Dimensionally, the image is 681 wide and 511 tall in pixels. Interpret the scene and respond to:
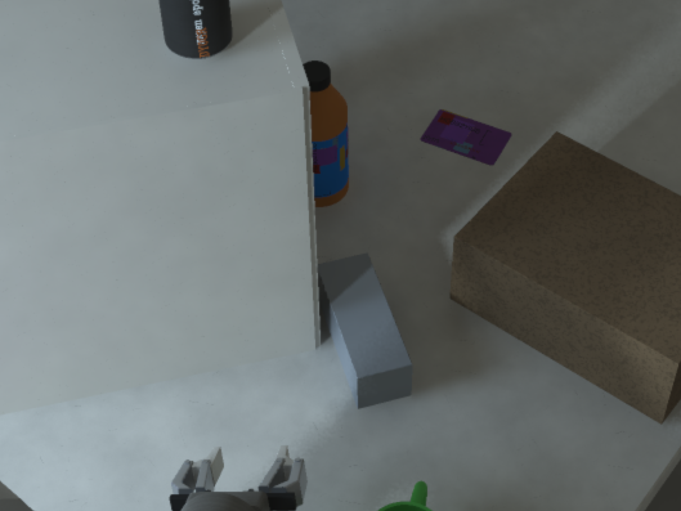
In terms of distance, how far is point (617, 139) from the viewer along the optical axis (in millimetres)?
1494

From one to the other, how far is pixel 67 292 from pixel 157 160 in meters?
0.163

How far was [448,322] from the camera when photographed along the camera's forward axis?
1341 millimetres

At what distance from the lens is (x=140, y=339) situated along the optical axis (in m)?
1.249

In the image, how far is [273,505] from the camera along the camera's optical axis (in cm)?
107.2

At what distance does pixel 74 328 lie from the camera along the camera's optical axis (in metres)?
1.216

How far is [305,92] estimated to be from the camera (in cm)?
107.4

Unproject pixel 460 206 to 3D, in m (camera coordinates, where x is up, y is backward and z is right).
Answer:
(0.050, -1.436, 0.123)

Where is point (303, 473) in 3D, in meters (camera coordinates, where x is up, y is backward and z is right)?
(-0.169, -1.095, -0.029)

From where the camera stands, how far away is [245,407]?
1.283m

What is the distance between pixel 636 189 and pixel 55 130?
0.564 meters

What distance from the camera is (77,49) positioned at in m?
1.099

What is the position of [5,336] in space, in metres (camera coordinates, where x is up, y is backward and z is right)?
(-0.068, -1.202, -0.283)

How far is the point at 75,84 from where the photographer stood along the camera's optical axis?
1.074 m

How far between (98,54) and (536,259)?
0.434 m
